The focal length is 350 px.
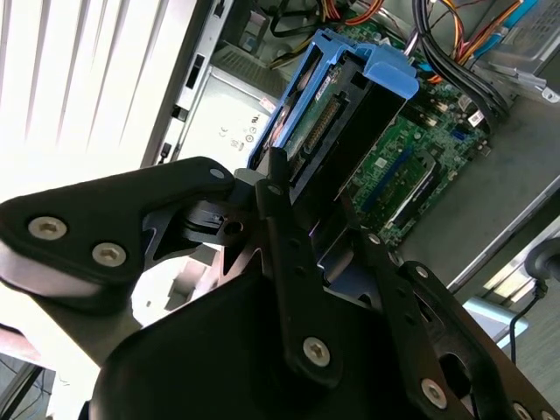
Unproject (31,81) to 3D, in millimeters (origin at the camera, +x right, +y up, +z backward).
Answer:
(-311, 158, -429)

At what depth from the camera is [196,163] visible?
0.369 feet

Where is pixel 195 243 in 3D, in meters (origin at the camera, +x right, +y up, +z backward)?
(-0.029, -0.012, -0.120)

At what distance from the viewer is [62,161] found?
1.587 ft

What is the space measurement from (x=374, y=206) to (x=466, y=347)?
375 mm

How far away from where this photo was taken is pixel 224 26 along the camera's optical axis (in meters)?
0.25

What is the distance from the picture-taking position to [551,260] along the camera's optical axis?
1.761 feet

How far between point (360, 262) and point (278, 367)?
0.185 feet

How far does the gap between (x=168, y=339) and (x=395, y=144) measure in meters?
0.43

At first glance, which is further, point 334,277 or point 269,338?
point 334,277

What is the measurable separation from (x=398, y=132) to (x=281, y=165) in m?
0.34

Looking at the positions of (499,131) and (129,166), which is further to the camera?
(129,166)

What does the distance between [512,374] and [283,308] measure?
6.4 centimetres

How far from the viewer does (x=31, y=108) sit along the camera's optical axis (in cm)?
44.6

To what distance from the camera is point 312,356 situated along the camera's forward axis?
0.06 m

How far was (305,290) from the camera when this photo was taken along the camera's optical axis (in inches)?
3.11

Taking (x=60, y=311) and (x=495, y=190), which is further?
(x=495, y=190)

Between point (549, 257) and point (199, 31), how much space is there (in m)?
0.60

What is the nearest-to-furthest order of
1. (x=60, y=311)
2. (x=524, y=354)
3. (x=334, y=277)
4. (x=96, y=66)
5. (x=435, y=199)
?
(x=60, y=311) → (x=334, y=277) → (x=96, y=66) → (x=435, y=199) → (x=524, y=354)

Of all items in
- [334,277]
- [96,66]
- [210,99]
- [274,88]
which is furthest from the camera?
[96,66]

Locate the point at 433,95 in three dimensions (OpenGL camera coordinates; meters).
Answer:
(0.184, 0.133, -0.409)

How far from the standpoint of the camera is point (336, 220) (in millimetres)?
139

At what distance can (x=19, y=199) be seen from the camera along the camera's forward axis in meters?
0.07
